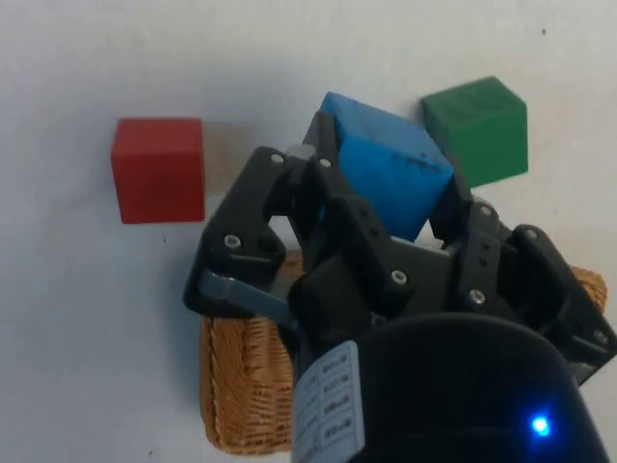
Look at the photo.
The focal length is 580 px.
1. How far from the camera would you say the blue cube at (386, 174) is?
It's 20.7 cm away.
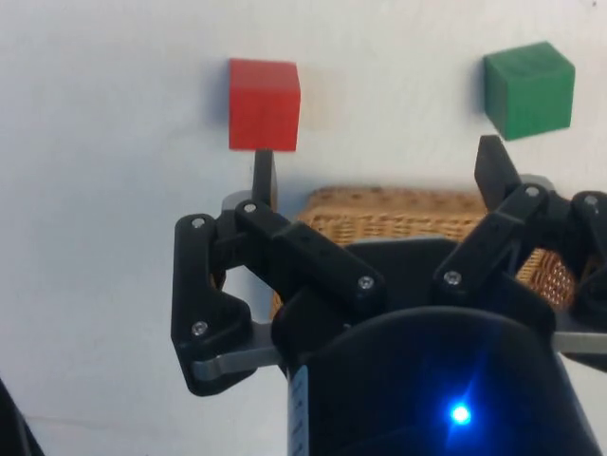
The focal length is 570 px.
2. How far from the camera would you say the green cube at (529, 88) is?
It's 41.1 cm away.
